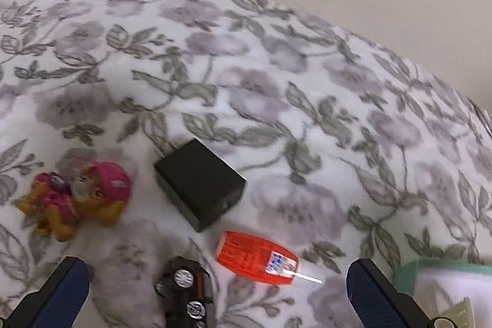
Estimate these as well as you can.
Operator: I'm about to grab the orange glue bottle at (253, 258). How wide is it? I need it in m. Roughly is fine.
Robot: 0.03 m
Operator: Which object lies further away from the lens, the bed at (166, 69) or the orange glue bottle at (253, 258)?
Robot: the bed
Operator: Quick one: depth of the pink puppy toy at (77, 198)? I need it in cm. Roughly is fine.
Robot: 18 cm
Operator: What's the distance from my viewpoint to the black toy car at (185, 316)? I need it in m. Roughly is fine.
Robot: 0.15 m
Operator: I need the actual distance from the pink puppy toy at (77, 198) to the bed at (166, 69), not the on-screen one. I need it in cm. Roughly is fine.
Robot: 16 cm
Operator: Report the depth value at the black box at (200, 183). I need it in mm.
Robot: 198 mm
